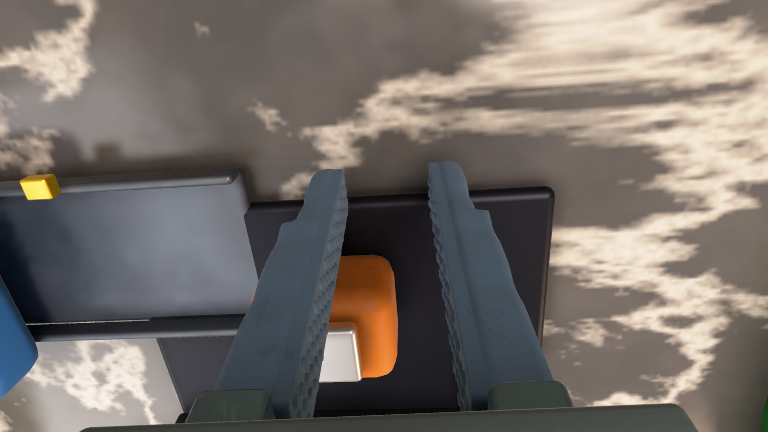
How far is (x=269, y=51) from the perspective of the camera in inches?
6.51

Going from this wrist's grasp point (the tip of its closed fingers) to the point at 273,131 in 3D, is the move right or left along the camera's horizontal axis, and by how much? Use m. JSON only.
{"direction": "left", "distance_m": 0.044}

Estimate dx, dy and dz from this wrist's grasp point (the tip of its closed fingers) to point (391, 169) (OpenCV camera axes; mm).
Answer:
(2, -8, 15)

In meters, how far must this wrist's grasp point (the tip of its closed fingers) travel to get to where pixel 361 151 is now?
0.02

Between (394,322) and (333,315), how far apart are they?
24 millimetres

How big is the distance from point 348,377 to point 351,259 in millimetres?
43

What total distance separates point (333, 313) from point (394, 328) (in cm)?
2.5

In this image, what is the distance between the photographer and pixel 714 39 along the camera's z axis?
15.7 cm

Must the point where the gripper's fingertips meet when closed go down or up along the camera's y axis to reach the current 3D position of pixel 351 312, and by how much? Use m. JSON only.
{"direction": "down", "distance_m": 0.044}

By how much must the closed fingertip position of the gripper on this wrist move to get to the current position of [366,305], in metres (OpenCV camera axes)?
(-0.007, 0.041, -0.009)

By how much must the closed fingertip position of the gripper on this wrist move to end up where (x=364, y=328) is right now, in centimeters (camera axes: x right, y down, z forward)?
(-0.8, 5.0, -0.7)

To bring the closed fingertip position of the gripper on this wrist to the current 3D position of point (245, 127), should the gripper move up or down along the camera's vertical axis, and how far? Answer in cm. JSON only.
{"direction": "up", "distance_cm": 2.3}

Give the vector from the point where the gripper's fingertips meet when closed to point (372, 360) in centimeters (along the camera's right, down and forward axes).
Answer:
(-0.5, 6.3, 0.0)

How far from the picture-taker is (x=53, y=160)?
0.19 meters

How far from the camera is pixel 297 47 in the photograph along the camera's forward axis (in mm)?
164

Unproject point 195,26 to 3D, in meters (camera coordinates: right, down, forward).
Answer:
(-0.066, -0.066, 0.163)

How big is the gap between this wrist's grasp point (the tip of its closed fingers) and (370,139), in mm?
22

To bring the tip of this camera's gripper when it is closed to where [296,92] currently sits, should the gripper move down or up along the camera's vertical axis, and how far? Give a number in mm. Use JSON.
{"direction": "up", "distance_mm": 35}

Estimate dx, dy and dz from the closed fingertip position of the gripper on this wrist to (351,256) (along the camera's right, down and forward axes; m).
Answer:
(-0.014, 0.027, 0.016)

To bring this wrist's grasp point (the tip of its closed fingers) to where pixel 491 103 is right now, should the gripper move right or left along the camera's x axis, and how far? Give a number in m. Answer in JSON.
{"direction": "right", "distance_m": 0.038}
